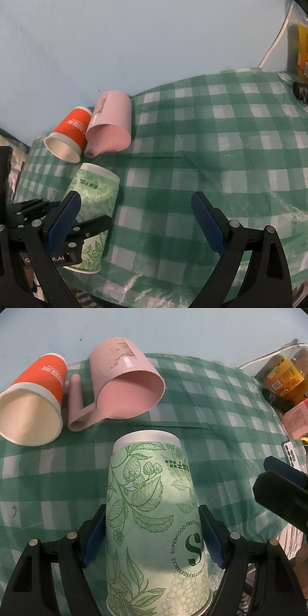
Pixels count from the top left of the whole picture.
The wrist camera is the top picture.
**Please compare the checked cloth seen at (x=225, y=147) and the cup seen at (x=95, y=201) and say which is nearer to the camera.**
The cup, it seems.

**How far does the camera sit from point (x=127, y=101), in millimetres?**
250 mm.

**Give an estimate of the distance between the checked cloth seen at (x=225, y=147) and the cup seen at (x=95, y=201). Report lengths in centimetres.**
I get 18.2 cm.

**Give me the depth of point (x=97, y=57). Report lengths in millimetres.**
Approximately 232 mm.

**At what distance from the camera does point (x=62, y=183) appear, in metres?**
The camera is 0.268 m from point (x=62, y=183).

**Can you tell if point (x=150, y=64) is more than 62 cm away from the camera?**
No.

